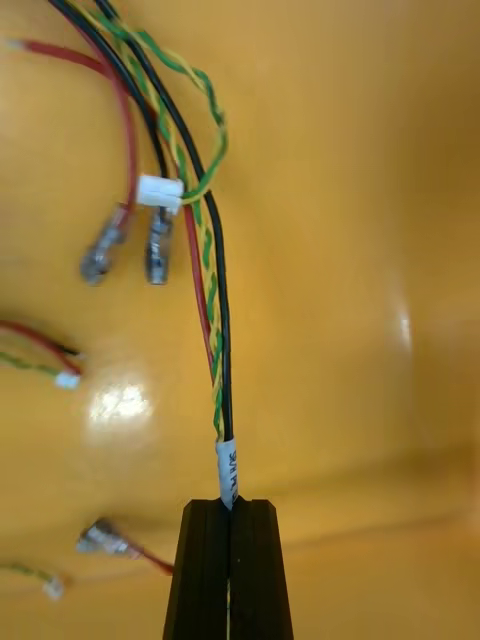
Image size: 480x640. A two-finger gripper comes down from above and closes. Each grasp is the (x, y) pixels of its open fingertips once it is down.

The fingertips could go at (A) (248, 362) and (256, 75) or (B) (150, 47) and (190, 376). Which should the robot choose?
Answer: B

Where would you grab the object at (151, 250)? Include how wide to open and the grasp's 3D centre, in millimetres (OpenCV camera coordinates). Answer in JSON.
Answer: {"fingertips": [[167, 87], [167, 332]], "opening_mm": 60, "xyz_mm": [-16, -23, 97]}

